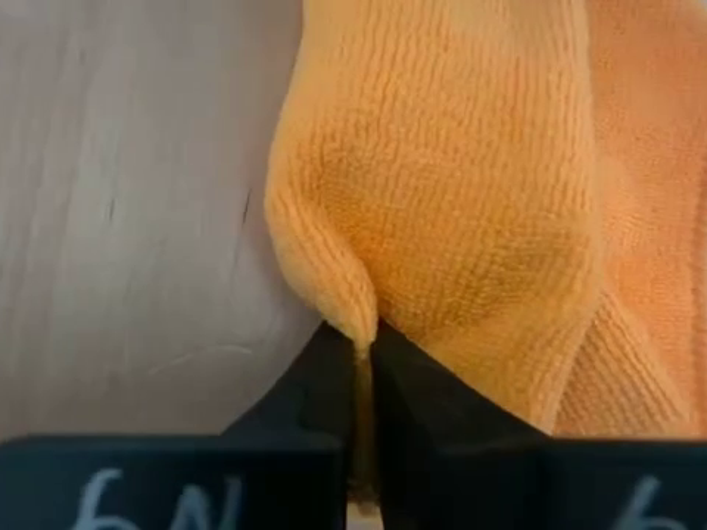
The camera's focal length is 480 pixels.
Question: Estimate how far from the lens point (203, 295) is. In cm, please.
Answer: Approx. 9.9 cm.

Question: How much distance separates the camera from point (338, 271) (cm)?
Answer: Approx. 9.6 cm.

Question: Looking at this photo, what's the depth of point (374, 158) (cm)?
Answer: Approx. 10.4 cm.

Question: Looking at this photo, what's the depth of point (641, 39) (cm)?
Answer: Approx. 14.7 cm.

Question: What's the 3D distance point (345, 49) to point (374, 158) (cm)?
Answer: Approx. 2.6 cm.

